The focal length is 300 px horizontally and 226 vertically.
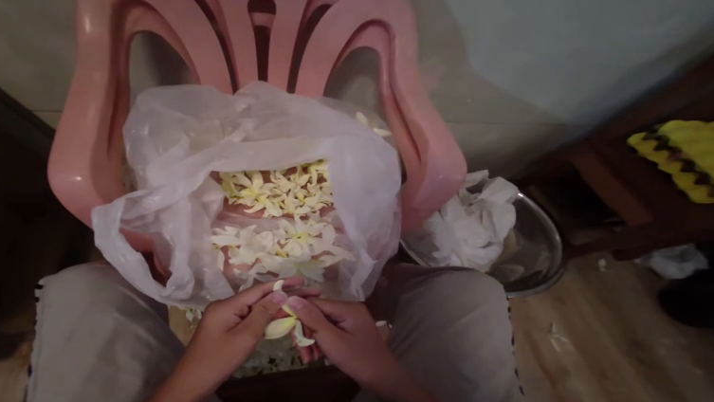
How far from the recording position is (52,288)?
28.7cm

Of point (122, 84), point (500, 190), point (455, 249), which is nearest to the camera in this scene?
point (122, 84)

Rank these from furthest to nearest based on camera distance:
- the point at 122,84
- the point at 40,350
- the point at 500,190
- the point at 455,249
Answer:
1. the point at 455,249
2. the point at 500,190
3. the point at 122,84
4. the point at 40,350

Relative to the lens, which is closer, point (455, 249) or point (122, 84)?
point (122, 84)

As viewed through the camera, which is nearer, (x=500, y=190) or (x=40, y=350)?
(x=40, y=350)

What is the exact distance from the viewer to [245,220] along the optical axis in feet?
1.557

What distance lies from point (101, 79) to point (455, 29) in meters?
0.645

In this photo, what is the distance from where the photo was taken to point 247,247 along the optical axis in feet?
1.378

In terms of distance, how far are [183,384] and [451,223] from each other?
898 mm

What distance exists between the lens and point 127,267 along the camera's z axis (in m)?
0.305

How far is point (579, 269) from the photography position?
133.4cm

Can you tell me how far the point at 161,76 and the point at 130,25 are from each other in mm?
206

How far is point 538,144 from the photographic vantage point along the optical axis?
1216 millimetres

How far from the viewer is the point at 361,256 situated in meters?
0.399

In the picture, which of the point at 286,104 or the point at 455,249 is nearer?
the point at 286,104

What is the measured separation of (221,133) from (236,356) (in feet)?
1.412

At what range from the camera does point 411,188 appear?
21.00 inches

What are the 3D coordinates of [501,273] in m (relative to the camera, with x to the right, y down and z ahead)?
(0.540, 0.371, 1.231)

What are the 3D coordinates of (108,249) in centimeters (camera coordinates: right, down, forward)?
(-28.8, 7.3, 29.7)

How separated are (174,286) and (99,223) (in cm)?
13.3

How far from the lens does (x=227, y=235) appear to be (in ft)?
1.354

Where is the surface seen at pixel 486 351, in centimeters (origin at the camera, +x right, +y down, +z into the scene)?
(15.0, 23.4, 36.3)

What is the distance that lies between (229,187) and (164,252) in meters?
0.191
